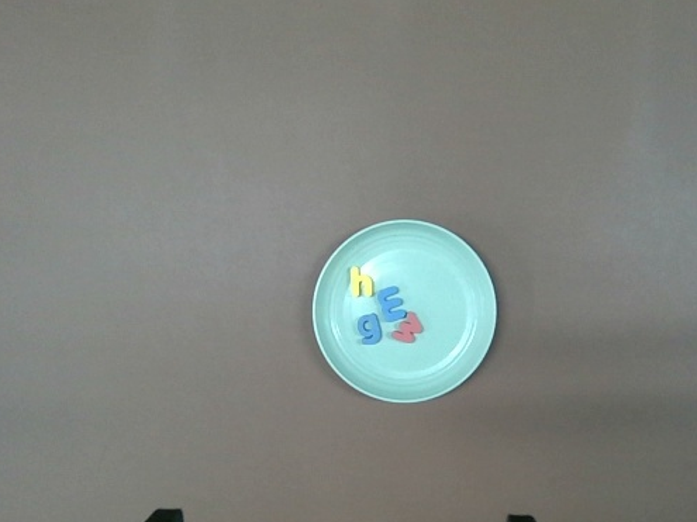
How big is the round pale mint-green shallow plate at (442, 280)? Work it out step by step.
True size ~ 20.0 cm
Edges: (313, 310), (496, 310)
Apparent size = 496 - 313 = 183 px
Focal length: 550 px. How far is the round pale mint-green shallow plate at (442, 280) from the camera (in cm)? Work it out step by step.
Distance from the camera = focal length * true size / apparent size = 550 * 20.0 / 183 = 60.1 cm
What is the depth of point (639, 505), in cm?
63.3
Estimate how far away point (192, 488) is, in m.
0.653
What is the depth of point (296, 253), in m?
0.617
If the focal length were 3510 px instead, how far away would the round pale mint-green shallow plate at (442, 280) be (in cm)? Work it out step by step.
Distance from the camera = focal length * true size / apparent size = 3510 * 20.0 / 183 = 383.6 cm
